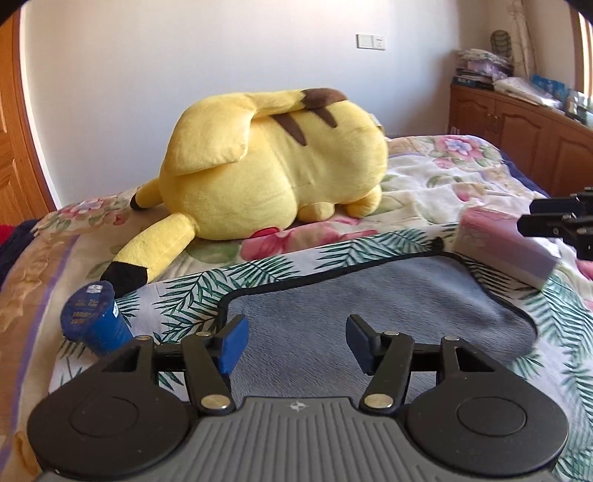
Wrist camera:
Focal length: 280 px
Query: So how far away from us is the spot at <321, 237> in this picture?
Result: Seen from the camera, the spot at <321, 237> lies at a depth of 399mm.
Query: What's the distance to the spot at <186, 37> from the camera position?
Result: From the lens, the spot at <186, 37> is about 883mm away.
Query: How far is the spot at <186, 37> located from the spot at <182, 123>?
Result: The spot at <186, 37> and the spot at <182, 123> are 1065mm apart.
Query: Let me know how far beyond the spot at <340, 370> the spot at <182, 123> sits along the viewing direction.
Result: Along the optical axis, the spot at <182, 123> is offset behind the spot at <340, 370> by 115mm.
